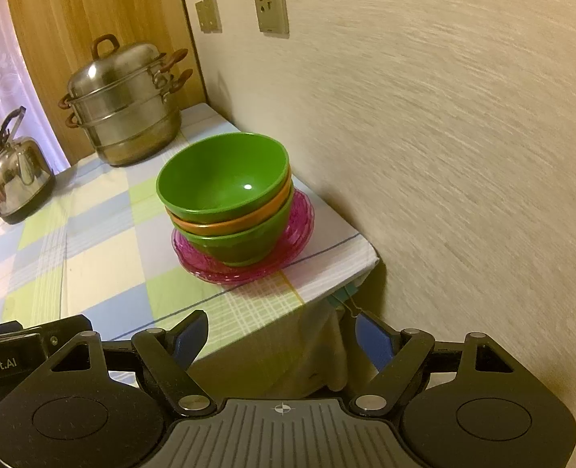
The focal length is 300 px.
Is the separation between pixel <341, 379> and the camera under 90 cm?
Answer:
Yes
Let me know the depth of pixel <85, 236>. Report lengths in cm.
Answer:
About 52.0 cm
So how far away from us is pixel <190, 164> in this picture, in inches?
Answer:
About 14.3 in
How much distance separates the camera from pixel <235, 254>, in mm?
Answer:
About 334 mm
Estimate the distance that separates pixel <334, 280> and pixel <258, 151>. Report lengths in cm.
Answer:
About 19.2 cm
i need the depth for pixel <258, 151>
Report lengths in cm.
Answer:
About 37.0 cm
